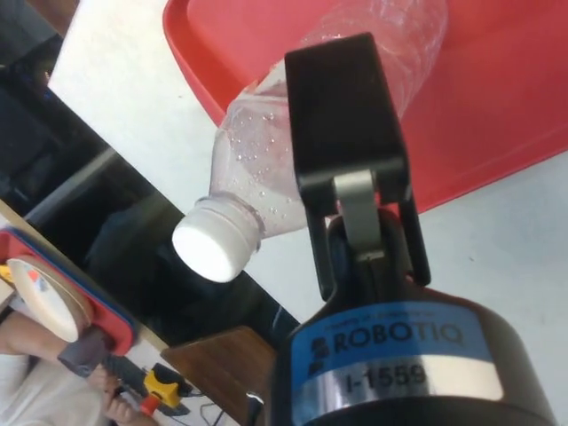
For the white cap at (216, 239), is its width over 2 cm? -> yes
How much distance separates the camera from the red tray at (488, 115)? Reply in plain English. -> Close to 36.6 cm.
